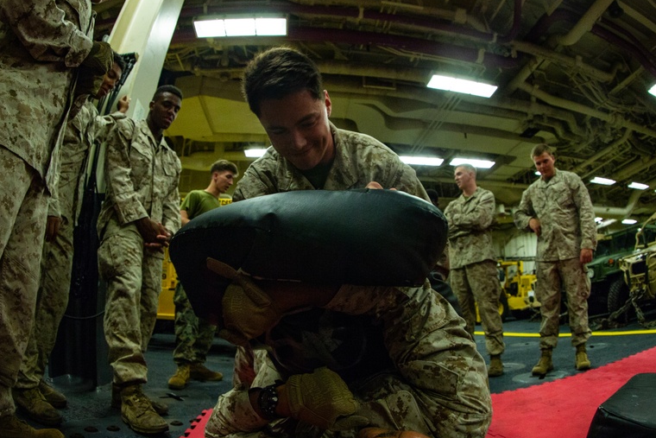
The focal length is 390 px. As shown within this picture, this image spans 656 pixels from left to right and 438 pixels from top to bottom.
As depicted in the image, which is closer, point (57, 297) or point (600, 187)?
point (57, 297)

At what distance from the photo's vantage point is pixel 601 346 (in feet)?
13.4

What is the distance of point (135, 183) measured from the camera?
240 cm

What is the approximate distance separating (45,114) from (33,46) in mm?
228

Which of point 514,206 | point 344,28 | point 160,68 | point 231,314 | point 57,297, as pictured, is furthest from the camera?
point 514,206

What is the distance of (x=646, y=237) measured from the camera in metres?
7.20

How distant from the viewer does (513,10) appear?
6.25 m

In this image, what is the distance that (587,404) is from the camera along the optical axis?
1.99 metres

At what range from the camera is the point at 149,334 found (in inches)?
98.8

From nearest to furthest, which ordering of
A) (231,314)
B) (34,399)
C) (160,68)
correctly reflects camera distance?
(231,314) → (34,399) → (160,68)

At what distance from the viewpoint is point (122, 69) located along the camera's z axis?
2.38m

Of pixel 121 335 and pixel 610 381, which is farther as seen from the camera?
pixel 610 381

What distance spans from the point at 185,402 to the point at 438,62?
662cm

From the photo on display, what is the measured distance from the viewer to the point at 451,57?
6.26m

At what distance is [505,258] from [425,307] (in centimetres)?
1554

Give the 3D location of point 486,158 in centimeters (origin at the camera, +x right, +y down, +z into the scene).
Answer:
(404, -154, 1013)

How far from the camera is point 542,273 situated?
3.60 metres

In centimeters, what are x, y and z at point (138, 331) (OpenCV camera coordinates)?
(-98, 58, 202)

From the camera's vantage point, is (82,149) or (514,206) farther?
(514,206)

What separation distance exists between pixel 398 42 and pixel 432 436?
612 centimetres

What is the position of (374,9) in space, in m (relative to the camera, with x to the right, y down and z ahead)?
(0.70, -3.22, 6.07)

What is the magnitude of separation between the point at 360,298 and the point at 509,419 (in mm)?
1407

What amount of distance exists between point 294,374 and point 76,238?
2.07m
